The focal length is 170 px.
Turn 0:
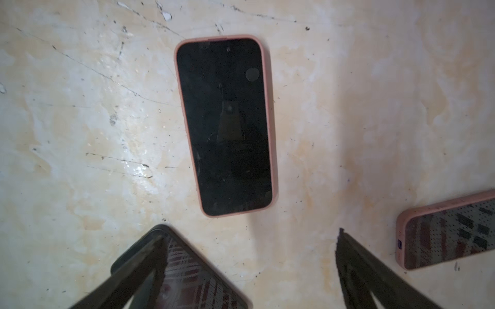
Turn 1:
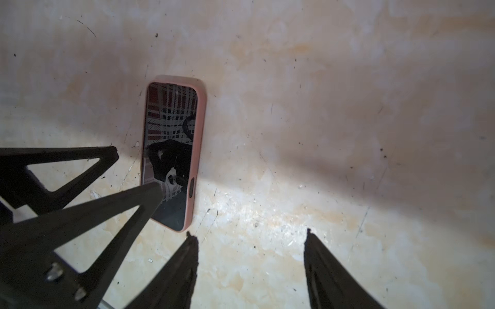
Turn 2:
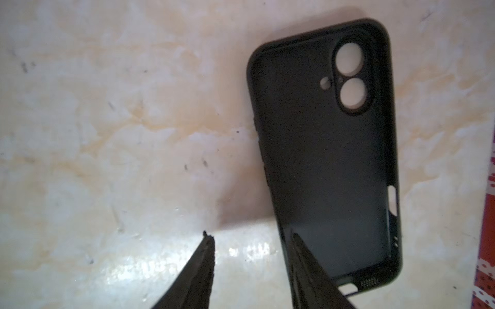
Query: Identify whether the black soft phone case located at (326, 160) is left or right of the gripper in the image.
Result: right
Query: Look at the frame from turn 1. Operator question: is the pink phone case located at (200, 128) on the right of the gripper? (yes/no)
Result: No.
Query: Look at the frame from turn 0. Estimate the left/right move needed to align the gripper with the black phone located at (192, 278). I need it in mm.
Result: left: 60
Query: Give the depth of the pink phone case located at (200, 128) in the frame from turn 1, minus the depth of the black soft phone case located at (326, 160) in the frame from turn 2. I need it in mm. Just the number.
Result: 77
